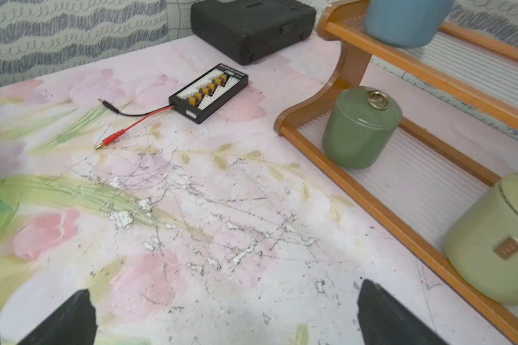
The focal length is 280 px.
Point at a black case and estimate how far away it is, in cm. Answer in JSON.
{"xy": [248, 27], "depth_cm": 53.8}
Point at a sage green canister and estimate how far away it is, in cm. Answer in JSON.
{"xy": [366, 117], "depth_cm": 31.3}
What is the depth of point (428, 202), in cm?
35.0
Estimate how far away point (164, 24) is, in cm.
64.2
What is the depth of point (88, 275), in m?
0.275
